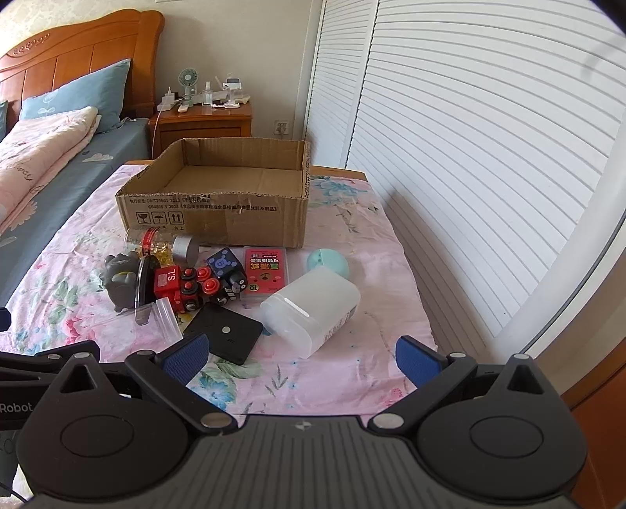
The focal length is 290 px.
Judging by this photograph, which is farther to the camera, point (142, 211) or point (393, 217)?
point (393, 217)

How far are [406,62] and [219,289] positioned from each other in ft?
2.101

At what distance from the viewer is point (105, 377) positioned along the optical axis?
65mm

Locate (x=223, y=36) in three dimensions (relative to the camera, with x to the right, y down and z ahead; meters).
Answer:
(-0.420, -1.215, 1.127)

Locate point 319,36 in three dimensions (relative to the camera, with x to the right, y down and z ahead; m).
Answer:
(0.077, -1.215, 1.176)

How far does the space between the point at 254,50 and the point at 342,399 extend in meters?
1.644

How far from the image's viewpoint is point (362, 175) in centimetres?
60.8

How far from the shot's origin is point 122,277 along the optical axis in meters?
0.266

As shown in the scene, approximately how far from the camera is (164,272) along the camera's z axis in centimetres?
29.3

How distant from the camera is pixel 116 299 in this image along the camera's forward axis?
0.264 m

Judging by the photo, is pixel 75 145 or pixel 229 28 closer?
pixel 75 145

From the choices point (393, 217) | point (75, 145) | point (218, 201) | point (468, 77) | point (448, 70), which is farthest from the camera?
point (75, 145)

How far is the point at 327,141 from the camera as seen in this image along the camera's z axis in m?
1.205

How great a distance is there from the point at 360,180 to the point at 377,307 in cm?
33.9

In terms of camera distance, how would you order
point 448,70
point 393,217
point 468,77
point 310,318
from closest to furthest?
point 310,318, point 468,77, point 448,70, point 393,217

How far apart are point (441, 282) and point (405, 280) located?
0.674 feet

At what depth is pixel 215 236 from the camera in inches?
14.21

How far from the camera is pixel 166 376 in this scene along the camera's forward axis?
2.88 inches

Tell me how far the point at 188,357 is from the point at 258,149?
1.610ft

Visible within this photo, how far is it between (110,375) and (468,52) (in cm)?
60.2

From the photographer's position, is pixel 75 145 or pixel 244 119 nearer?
pixel 75 145

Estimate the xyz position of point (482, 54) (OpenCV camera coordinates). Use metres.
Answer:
(0.294, -0.353, 0.315)

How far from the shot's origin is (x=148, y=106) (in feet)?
3.681
